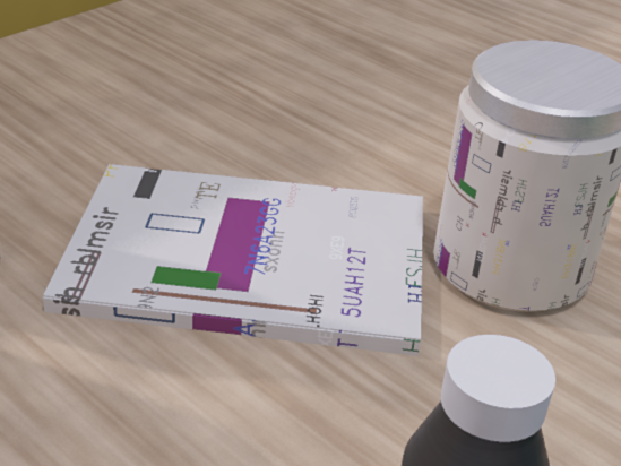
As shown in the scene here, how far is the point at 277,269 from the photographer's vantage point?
1.714ft

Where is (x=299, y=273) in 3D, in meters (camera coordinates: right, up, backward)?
(-0.006, -0.021, -0.521)

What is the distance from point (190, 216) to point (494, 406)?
312 mm

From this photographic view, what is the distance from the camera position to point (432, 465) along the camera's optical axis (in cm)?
29.4

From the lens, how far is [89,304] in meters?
0.492

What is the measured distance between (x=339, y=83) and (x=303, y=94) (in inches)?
1.29

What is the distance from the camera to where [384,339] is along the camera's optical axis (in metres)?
0.486

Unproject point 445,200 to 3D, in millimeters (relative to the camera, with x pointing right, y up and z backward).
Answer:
(69, 17, -524)

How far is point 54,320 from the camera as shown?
49.3 cm

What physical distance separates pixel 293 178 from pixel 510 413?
358 millimetres

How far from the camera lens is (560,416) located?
46.3 centimetres

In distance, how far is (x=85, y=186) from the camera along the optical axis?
59.4 centimetres

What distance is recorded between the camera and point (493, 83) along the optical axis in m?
0.473

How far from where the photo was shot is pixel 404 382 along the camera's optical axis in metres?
0.474

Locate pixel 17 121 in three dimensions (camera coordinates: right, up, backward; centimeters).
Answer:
(-19.2, 7.3, -65.2)
